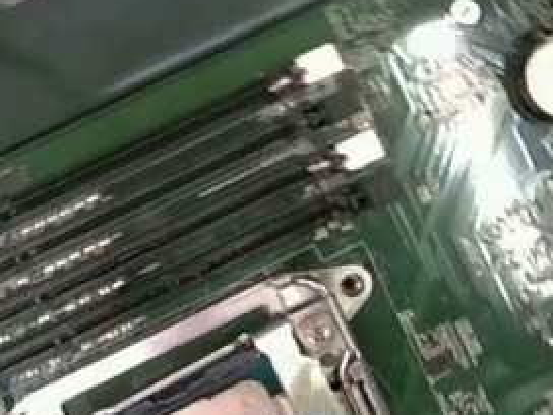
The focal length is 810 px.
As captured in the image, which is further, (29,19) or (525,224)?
(525,224)

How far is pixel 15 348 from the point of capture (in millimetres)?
186

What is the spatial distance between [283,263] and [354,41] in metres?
0.056

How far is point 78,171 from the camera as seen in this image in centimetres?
18.6

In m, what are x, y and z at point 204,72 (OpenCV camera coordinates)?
(-0.017, -0.032, 0.188)

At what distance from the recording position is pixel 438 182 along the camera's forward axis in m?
0.197

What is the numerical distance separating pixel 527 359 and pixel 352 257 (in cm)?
4.9

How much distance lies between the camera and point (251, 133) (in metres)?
0.188

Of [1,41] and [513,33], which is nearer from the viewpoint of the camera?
[1,41]

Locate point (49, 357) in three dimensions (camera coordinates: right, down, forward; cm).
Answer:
(-5.3, 3.5, 18.7)

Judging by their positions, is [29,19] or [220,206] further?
[220,206]

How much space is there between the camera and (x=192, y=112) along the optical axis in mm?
188

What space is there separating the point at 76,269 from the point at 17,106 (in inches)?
2.05

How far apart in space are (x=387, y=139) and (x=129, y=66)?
2.61 inches

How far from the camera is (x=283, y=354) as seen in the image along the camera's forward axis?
0.188 m

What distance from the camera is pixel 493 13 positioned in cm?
19.7

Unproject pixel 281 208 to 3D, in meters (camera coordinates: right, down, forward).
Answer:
(0.001, 0.000, 0.190)

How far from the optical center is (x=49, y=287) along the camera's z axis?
0.186m

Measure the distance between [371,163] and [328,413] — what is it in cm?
5.9

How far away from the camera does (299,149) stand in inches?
7.40

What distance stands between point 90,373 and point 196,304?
0.097 feet
